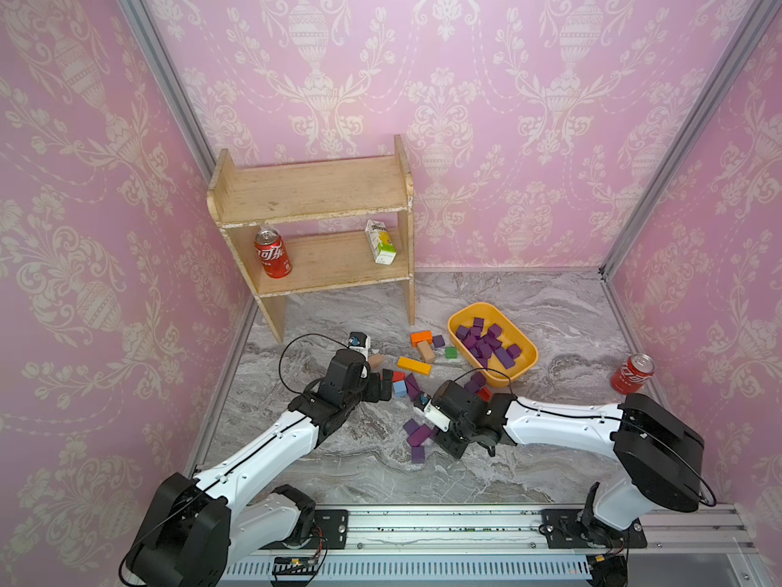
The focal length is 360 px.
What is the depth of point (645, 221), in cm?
107.3
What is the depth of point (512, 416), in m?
0.591
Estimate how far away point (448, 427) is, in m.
0.762
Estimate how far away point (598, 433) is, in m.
0.480
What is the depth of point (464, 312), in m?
1.044
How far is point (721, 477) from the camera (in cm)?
81.5
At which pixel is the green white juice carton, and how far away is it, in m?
(382, 247), 0.912 m
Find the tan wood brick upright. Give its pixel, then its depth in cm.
(424, 349), 101.1 cm
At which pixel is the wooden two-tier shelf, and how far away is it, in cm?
(324, 261), 96.0 cm
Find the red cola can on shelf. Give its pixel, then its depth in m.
(275, 259), 0.858 m
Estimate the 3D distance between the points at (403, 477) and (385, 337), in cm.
38.3
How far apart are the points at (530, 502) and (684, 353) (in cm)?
54.9
